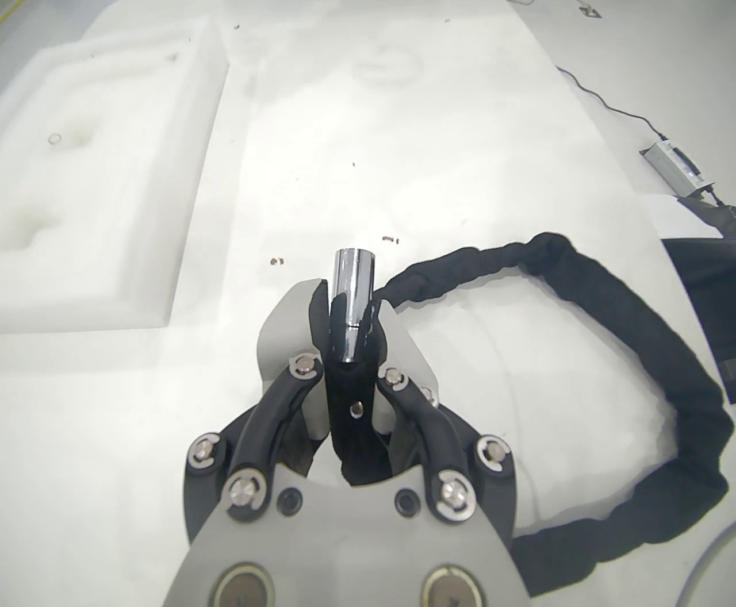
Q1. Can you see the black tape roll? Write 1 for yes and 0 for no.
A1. 0

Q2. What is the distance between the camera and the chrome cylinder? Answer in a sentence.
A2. The depth of the chrome cylinder is 5.0 in.

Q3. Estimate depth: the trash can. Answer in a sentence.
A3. No trash can in view, so I can't say.

